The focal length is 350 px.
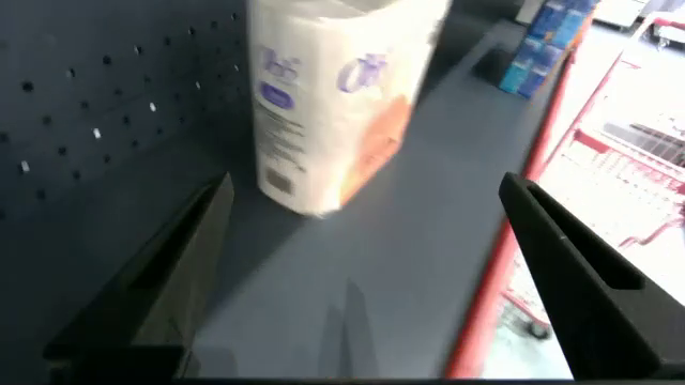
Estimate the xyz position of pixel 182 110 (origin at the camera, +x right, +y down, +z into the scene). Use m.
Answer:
(-0.146, -0.082, 0.323)

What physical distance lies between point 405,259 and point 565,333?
0.548ft

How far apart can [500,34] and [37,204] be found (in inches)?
26.81

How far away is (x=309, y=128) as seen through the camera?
22.0 centimetres

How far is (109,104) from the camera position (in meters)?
0.261

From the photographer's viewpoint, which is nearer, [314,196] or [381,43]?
[381,43]

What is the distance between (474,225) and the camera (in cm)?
28.5

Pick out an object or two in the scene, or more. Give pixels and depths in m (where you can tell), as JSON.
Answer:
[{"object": "red cart", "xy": [632, 193]}, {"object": "pack", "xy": [333, 96], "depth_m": 0.202}]

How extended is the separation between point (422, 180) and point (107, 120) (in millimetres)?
257

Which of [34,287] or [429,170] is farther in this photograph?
[429,170]

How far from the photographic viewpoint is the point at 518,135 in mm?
394

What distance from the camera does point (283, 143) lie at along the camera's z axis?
0.771 feet

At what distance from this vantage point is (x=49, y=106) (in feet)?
0.758

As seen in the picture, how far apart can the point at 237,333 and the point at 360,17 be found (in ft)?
0.627

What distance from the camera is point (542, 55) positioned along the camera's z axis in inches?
17.02

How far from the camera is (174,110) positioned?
1.035ft

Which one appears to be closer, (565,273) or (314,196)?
(565,273)

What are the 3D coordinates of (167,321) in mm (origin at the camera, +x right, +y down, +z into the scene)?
(-39, 28, 79)
